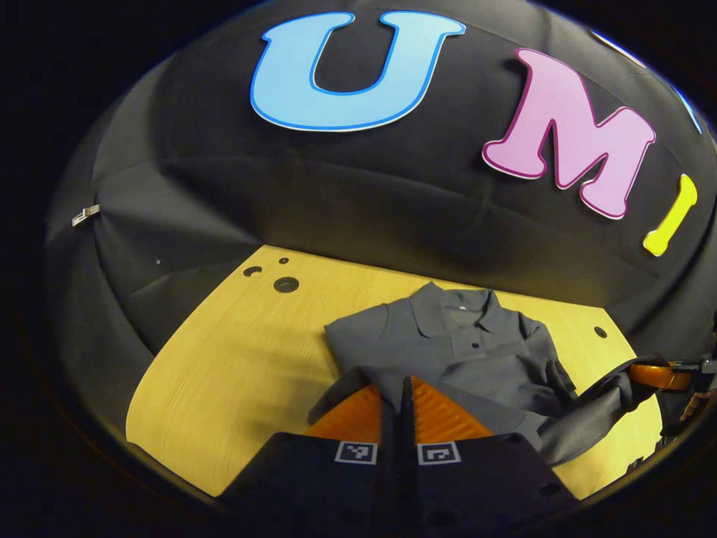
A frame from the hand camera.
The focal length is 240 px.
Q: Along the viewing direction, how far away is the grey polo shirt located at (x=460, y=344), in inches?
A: 15 in
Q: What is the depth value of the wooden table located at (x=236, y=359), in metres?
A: 0.31 m
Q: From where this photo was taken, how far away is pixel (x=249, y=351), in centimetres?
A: 33 cm
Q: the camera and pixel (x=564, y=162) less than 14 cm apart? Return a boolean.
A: false
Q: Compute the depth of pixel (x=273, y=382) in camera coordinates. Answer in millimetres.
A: 288 mm
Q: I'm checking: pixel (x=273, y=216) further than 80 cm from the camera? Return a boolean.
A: false
